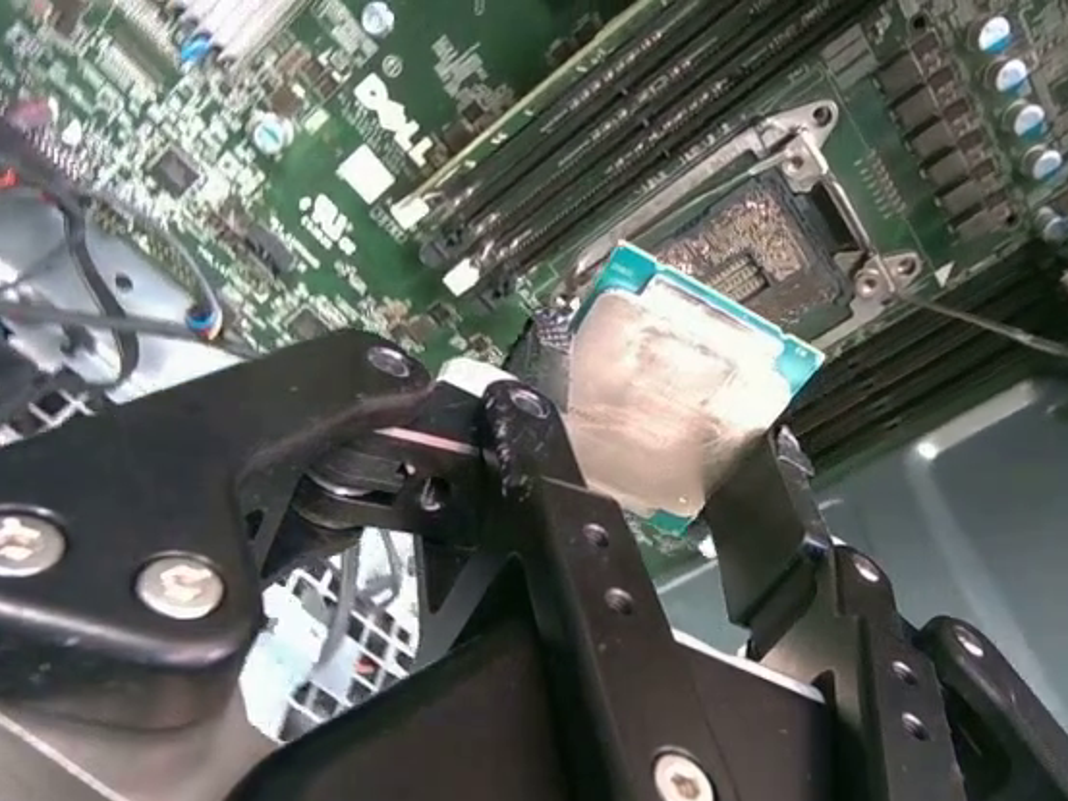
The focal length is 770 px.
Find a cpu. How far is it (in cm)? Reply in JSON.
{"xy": [688, 377], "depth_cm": 14.2}
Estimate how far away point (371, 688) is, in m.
0.314
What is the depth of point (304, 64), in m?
0.209
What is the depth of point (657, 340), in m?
0.138
